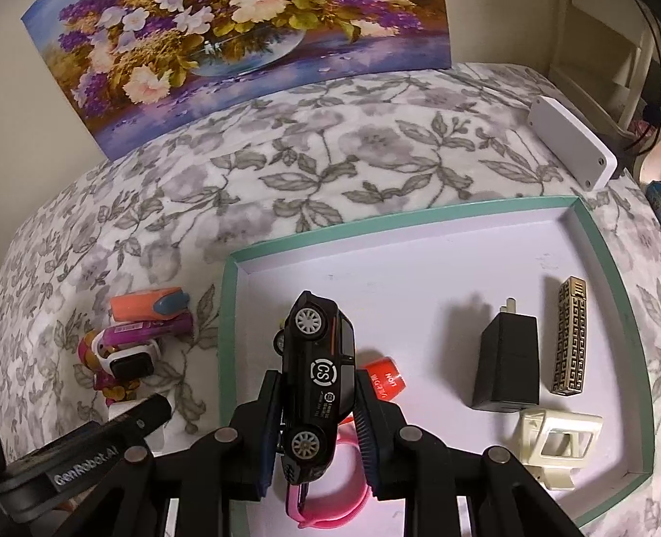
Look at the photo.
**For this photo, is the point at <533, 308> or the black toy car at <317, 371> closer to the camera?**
The black toy car at <317, 371> is the nearer one.

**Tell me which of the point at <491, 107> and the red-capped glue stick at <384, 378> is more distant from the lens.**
That's the point at <491, 107>.

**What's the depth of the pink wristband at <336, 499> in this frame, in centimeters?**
The pink wristband at <336, 499> sits about 14.1 cm away.

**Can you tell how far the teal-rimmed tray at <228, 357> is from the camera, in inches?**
7.0 in, roughly.

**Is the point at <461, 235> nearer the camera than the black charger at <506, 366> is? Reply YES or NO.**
NO.

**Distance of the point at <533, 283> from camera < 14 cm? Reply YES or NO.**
NO.

